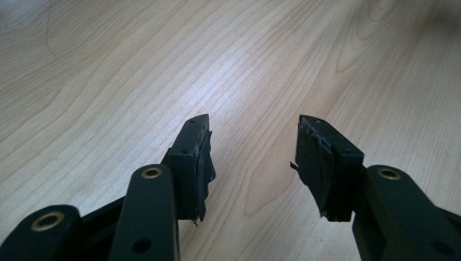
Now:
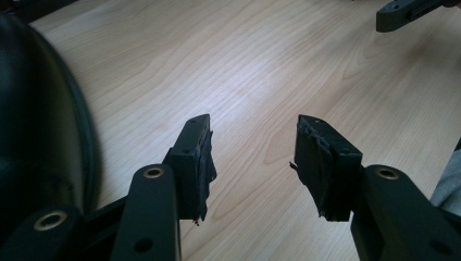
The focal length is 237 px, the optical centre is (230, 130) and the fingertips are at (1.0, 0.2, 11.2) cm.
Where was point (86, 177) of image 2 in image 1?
out of view
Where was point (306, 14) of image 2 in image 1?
out of view
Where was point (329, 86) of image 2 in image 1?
[321, 85]
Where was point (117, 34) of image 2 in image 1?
[5, 53]
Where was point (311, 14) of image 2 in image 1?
out of view
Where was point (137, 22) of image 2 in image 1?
[36, 31]
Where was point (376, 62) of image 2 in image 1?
[375, 44]
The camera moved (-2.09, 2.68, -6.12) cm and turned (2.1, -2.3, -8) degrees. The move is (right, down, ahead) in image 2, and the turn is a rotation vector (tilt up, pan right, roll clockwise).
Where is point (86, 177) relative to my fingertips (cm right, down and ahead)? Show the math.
Match in image 1: out of view, so can't triangulate
Depth: about 15.6 cm
Right of the camera = (x - centre x) * depth / focal length = (86 - 230) * 15.6 / 237 = -9.5 cm
Down from the camera = (y - centre y) * depth / focal length = (177 - 130) * 15.6 / 237 = 3.1 cm
Offset = (right, down, depth) - fingertips = (-9.5, 3.1, 15.6) - (1.0, 0.2, 11.2) = (-10.5, 2.9, 4.4) cm
Between the fingers? no
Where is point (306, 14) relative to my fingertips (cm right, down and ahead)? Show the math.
Match in image 1: out of view, so can't triangulate
Depth: about 26.5 cm
Right of the camera = (x - centre x) * depth / focal length = (306 - 230) * 26.5 / 237 = 8.5 cm
Down from the camera = (y - centre y) * depth / focal length = (14 - 130) * 26.5 / 237 = -13.0 cm
Offset = (right, down, depth) - fingertips = (8.5, -13.0, 26.5) - (1.0, 0.2, 11.2) = (7.5, -13.2, 15.3) cm
Between the fingers? no
